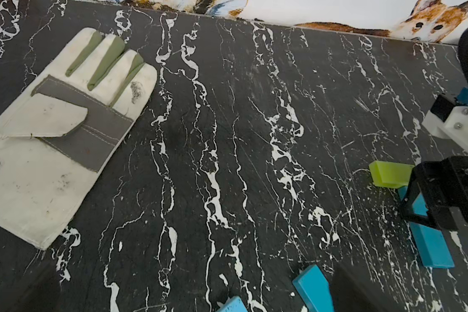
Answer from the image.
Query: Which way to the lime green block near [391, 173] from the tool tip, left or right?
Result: Right.
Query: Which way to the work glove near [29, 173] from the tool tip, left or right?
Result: Left.
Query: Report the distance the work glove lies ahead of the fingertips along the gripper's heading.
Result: 17.9 centimetres.
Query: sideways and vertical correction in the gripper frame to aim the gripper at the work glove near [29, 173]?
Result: 17.5 centimetres left, 9.6 centimetres down.
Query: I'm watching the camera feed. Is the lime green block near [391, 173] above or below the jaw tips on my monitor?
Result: Above.
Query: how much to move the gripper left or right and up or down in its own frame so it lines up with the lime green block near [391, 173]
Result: 26.1 centimetres right, 14.4 centimetres down.
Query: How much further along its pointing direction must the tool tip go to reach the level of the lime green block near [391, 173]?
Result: 24.1 centimetres.
